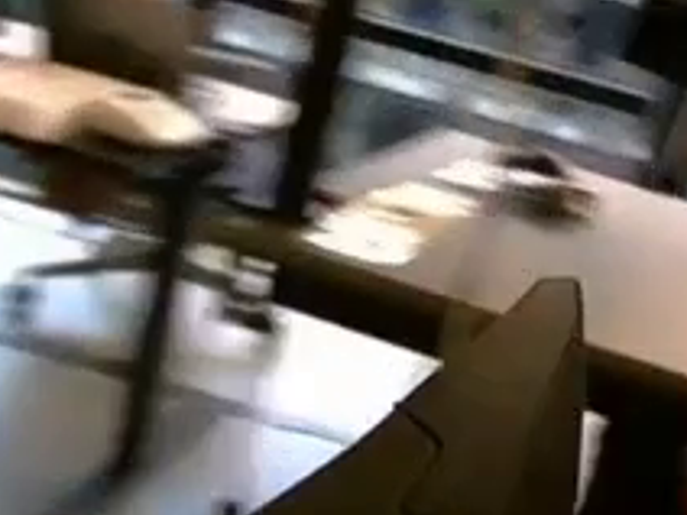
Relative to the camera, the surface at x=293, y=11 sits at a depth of 3.21 m.
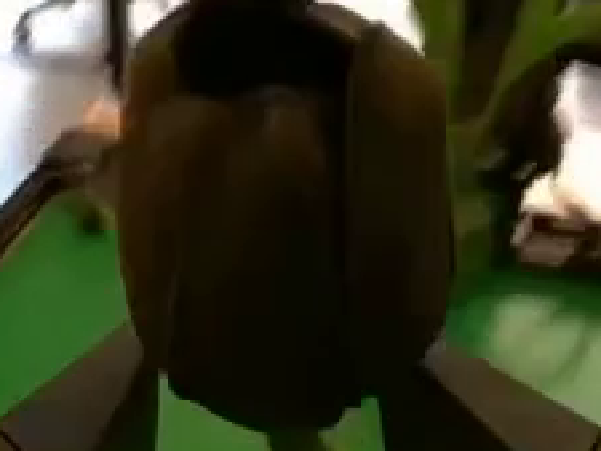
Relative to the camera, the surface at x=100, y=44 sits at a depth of 2.92 m.
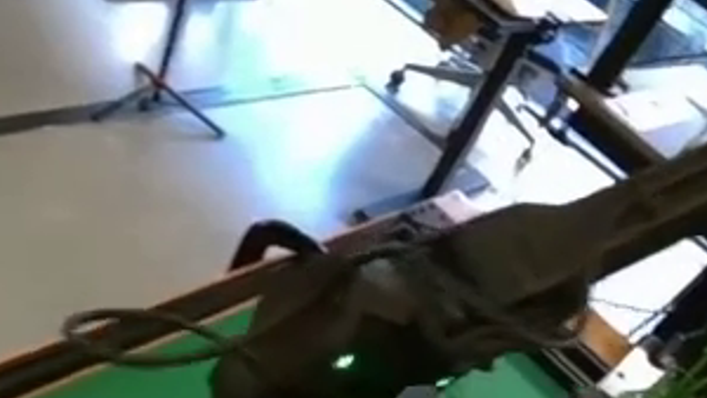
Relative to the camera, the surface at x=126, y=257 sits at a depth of 1.89 m.
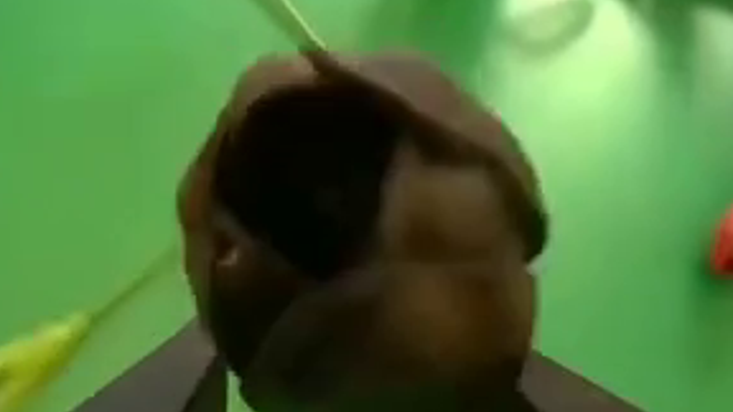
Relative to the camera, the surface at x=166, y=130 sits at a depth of 0.45 m.
